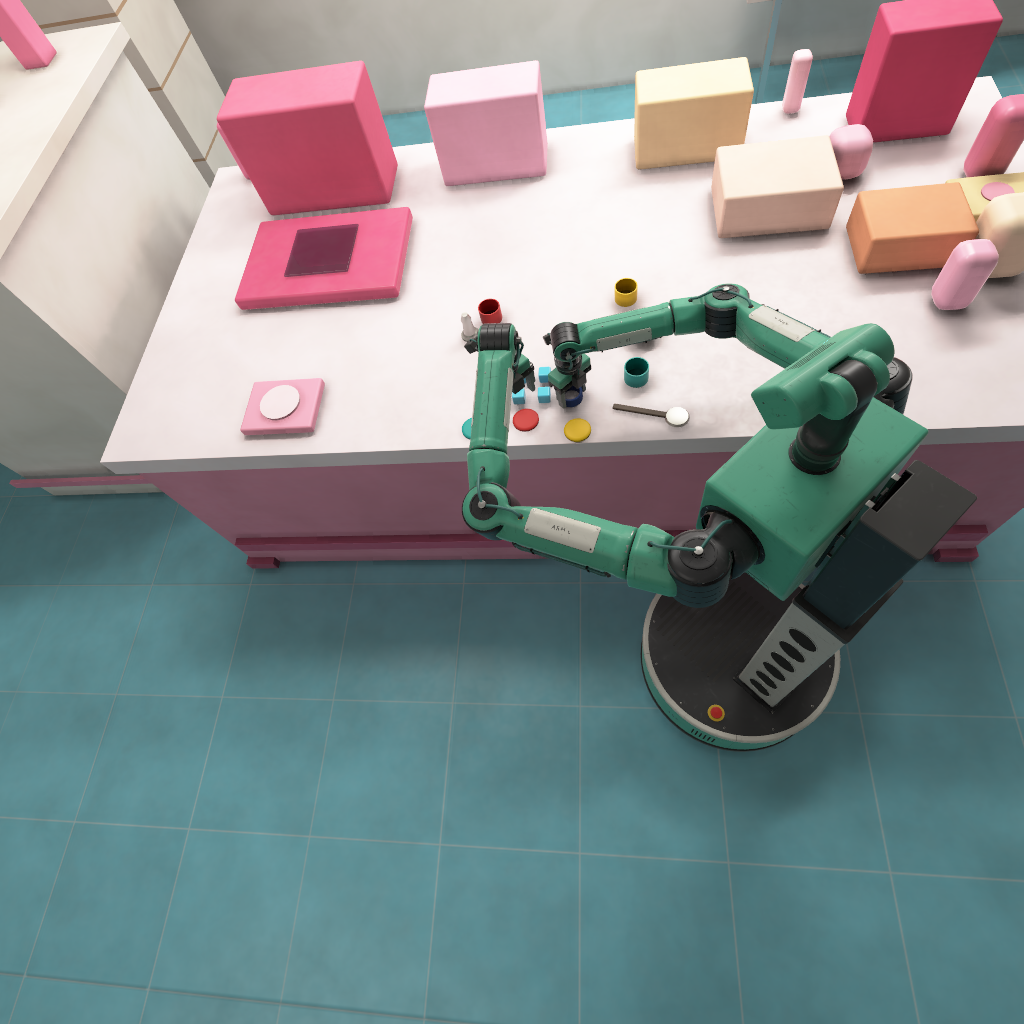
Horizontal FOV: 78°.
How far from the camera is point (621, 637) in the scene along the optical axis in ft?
7.40

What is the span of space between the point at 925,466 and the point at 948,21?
5.104ft

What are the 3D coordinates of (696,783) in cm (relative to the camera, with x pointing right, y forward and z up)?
(58.9, 200.8, -86.7)

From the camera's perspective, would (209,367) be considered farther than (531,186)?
No

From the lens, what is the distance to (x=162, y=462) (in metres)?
1.85

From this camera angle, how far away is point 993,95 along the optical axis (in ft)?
6.59

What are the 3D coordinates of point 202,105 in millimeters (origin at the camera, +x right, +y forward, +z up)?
(-1586, 3223, 2084)

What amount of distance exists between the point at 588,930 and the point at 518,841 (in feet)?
1.03

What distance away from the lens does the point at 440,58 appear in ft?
12.05

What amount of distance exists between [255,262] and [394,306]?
538 mm

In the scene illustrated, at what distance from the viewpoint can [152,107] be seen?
2.37 meters

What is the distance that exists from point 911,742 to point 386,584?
187.6 cm

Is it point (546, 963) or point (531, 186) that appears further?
point (531, 186)

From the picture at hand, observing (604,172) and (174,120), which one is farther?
(174,120)

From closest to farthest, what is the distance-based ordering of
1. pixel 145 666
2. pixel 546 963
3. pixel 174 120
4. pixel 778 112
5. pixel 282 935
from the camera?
1. pixel 546 963
2. pixel 282 935
3. pixel 778 112
4. pixel 145 666
5. pixel 174 120

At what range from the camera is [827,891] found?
1830mm

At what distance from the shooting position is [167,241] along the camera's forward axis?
2.43 m

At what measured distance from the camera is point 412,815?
6.864 ft

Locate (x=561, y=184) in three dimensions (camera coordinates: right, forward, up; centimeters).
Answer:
(16.8, 212.9, 110.9)

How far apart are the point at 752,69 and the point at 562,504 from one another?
3235mm

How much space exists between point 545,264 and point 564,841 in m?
1.82

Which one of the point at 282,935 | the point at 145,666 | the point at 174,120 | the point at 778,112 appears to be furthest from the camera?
the point at 174,120

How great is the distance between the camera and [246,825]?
84.95 inches
